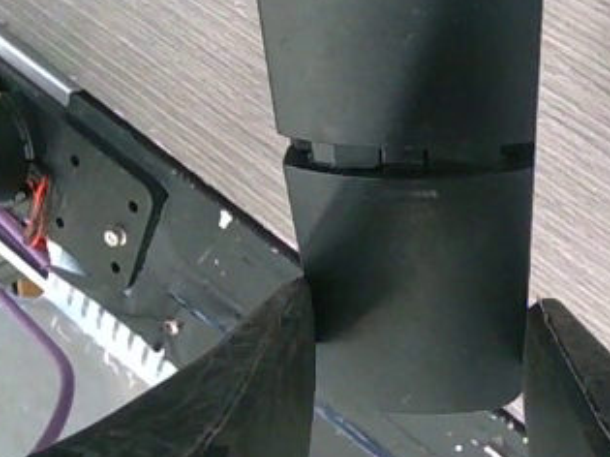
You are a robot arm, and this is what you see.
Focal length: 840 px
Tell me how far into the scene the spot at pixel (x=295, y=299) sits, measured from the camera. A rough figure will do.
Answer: 13 centimetres.
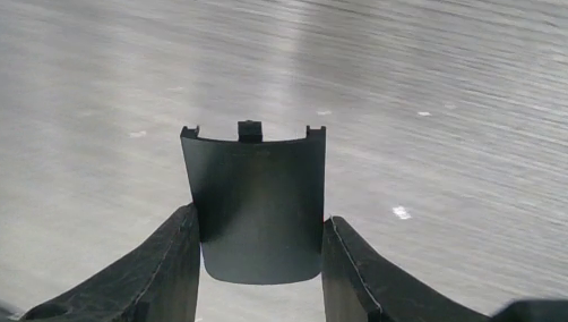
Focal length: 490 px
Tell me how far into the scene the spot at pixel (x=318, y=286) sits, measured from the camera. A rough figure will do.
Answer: 27 centimetres.
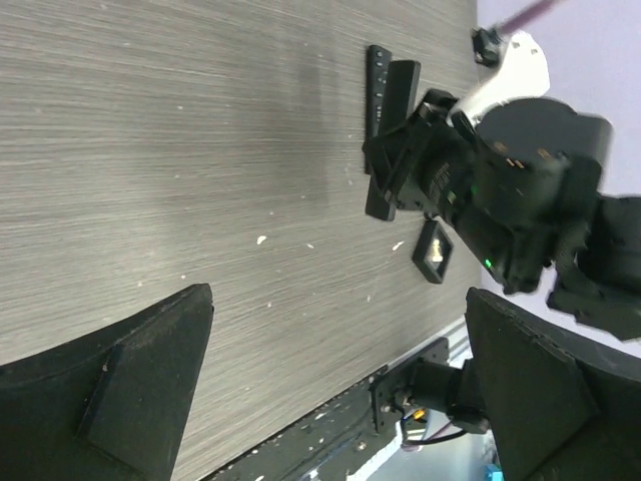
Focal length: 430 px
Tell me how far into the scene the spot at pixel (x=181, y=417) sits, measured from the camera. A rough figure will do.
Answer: 12 centimetres.
